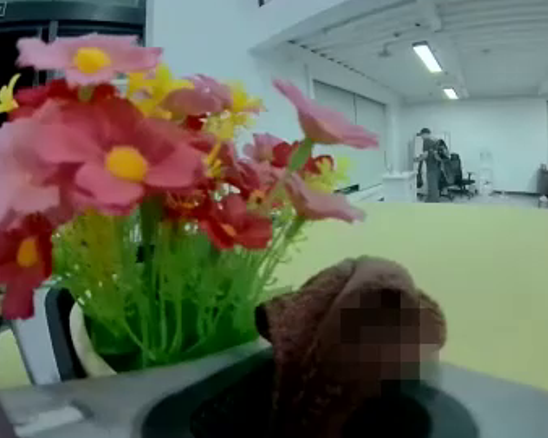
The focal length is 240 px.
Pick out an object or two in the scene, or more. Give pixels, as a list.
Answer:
- pot (85,344)
- brown cloth (336,344)

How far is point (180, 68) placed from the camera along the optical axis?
7.185ft

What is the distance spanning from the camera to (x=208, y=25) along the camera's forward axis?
2260mm

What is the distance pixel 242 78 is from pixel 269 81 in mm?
437

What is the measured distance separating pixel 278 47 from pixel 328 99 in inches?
55.89

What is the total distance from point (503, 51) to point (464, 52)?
62.2 centimetres

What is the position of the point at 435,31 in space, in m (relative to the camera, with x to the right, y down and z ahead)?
(1.808, -2.246, 2.074)

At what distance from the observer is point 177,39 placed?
6.902 feet

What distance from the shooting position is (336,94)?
4.13m

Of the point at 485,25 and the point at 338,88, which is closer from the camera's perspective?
the point at 485,25

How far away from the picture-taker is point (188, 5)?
207.4cm

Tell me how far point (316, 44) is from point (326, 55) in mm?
469

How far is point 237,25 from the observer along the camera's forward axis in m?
2.48

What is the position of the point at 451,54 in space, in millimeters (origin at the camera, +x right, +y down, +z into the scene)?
(2563, -2523, 2668)

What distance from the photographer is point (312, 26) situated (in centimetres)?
222.2

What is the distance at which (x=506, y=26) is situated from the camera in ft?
5.61
